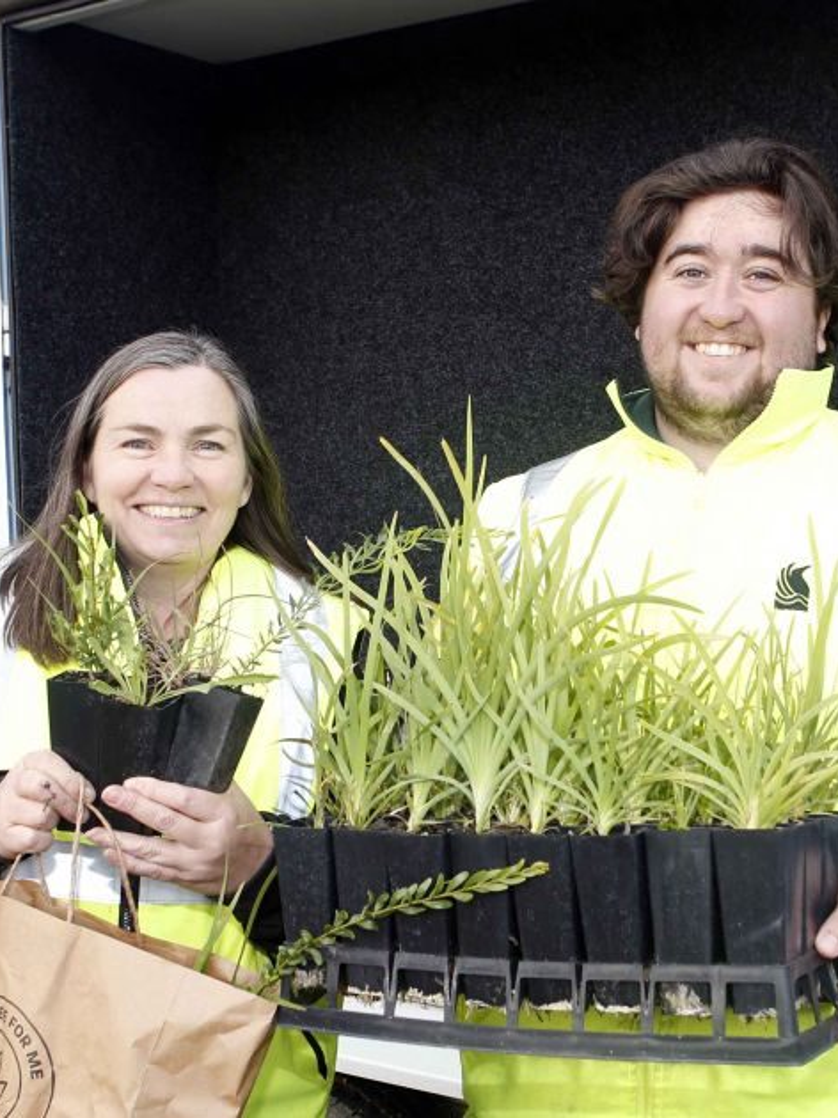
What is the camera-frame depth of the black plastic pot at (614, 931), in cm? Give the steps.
Edges: (607, 835), (620, 1007)
Real span parallel to the image plane: about 11.8 cm
Span in the image = sqrt((620 - 607)^2 + (1007 - 835)^2) = 172 px
Focal length: about 1540 px
Depth = focal length * real span / span in the image = 1540 * 11.8 / 172 = 105.7 cm
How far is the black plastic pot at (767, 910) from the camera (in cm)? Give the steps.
Edges: (755, 830), (774, 1008)
Real span parallel to the image plane: about 11.9 cm
Span in the image = sqrt((774 - 755)^2 + (1008 - 830)^2) = 179 px
Depth = focal length * real span / span in the image = 1540 * 11.9 / 179 = 102.4 cm
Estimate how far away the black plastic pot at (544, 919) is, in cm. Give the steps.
Edges: (537, 834), (556, 1005)
Real span parallel to the image plane: about 11.8 cm
Span in the image = sqrt((556 - 537)^2 + (1005 - 834)^2) = 172 px
Depth = focal length * real span / span in the image = 1540 * 11.8 / 172 = 105.7 cm
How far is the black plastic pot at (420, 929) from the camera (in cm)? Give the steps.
Edges: (420, 834), (420, 992)
Real span parallel to the image plane: about 11.1 cm
Span in the image = 992 - 834 = 158 px
Depth = focal length * real span / span in the image = 1540 * 11.1 / 158 = 108.2 cm
